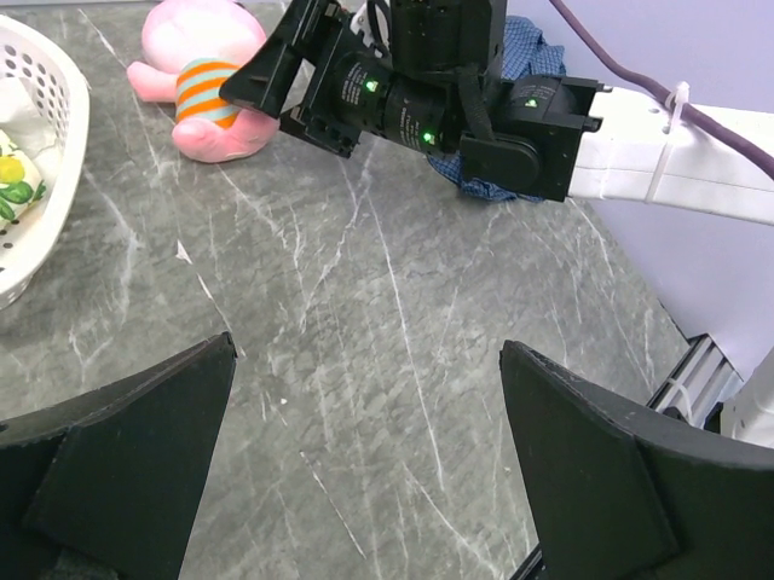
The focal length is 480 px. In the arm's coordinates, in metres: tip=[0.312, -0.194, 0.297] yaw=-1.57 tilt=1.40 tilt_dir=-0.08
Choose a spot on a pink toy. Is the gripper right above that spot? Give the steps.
Pink toy: at (197, 41)
Going straight down, the gripper lands at: (224, 467)
Offset right in the image: about -0.102 m
Offset up in the image: about 0.353 m
Image right, in the arm's axes = (cos(yaw), sin(yaw)) = (cos(-1.57), sin(-1.57)) = (0.001, -1.000)
Image up, in the arm's axes = (-sin(yaw), cos(yaw)) = (1.000, 0.001)
Move = offset right * image right + offset up * image up = -0.102 * (0.001, -1.000) + 0.353 * (1.000, 0.001) = (0.353, 0.102) m
New position = tip + move = (0.312, -0.194) + (0.353, 0.102) = (0.665, -0.092) m
Length of the move = sqrt(0.353^2 + 0.102^2) = 0.367 m
Lined up (within 0.02 m)? 0.367 >= 0.02, so no
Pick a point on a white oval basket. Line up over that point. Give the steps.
White oval basket: at (30, 54)
Going straight down, the gripper lands at: (224, 467)
Offset right in the image: about -0.203 m
Offset up in the image: about 0.264 m
Image right, in the arm's axes = (cos(yaw), sin(yaw)) = (cos(-1.57), sin(-1.57)) = (0.001, -1.000)
Image up, in the arm's axes = (-sin(yaw), cos(yaw)) = (1.000, 0.001)
Move = offset right * image right + offset up * image up = -0.203 * (0.001, -1.000) + 0.264 * (1.000, 0.001) = (0.264, 0.203) m
New position = tip + move = (0.312, -0.194) + (0.264, 0.203) = (0.576, 0.009) m
Length of the move = sqrt(0.264^2 + 0.203^2) = 0.333 m
Already lined up (within 0.02 m)? 0.333 >= 0.02, so no
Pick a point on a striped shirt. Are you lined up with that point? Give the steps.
Striped shirt: at (200, 81)
Going straight down, the gripper lands at: (224, 467)
Offset right in the image: about -0.091 m
Offset up in the image: about 0.319 m
Image right, in the arm's axes = (cos(yaw), sin(yaw)) = (cos(-1.57), sin(-1.57)) = (0.001, -1.000)
Image up, in the arm's axes = (-sin(yaw), cos(yaw)) = (1.000, 0.001)
Move = offset right * image right + offset up * image up = -0.091 * (0.001, -1.000) + 0.319 * (1.000, 0.001) = (0.319, 0.091) m
New position = tip + move = (0.312, -0.194) + (0.319, 0.091) = (0.631, -0.103) m
Length of the move = sqrt(0.319^2 + 0.091^2) = 0.332 m
Lined up (within 0.02 m)? 0.332 >= 0.02, so no
